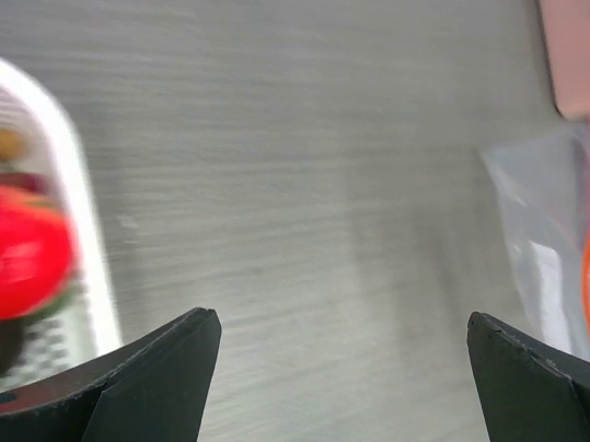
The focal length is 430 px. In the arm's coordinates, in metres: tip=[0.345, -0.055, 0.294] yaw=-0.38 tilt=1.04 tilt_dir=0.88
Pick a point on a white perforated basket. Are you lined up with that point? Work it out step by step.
White perforated basket: at (81, 333)
Going straight down, the gripper lands at: (204, 308)
Offset right in the image ≈ -0.096 m
Offset up in the image ≈ -0.019 m
Image right, in the arm's axes = (cos(yaw), sin(yaw)) = (cos(-0.38), sin(-0.38)) = (0.929, -0.371)
Image up, in the arm's axes = (-sin(yaw), cos(yaw)) = (0.371, 0.929)
Move = offset right × image right + offset up × image up = -0.096 × (0.929, -0.371) + (-0.019) × (0.371, 0.929) = (-0.096, 0.018) m
Goal = tip + move = (0.345, -0.055) + (-0.096, 0.018) = (0.249, -0.037) m
Distance to move = √((-0.096)² + 0.018²) = 0.098 m
Lined up (within 0.02 m)? 0.098 ≥ 0.02, so no
